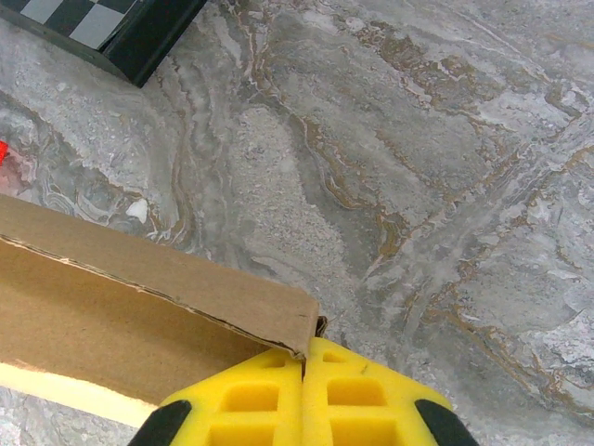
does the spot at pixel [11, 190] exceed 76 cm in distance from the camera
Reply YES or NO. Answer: NO
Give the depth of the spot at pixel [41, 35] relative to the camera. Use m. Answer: 0.377 m
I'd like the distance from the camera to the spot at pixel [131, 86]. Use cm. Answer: 33.8 cm
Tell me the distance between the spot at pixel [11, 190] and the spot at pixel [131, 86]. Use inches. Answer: 5.8 in
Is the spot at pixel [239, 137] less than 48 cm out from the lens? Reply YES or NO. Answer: YES
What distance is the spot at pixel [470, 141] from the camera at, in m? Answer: 0.247 m
